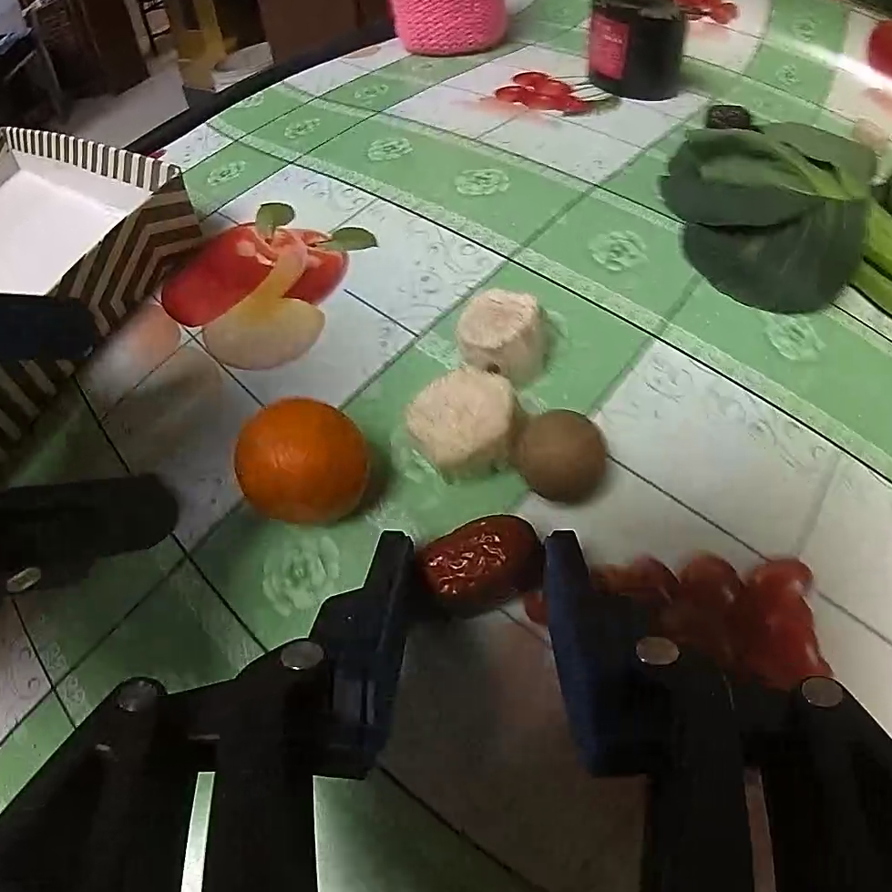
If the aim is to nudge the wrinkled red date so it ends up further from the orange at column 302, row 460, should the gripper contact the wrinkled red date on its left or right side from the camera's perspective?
left
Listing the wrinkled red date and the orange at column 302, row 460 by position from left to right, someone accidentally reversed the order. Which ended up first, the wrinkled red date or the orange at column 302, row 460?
the wrinkled red date
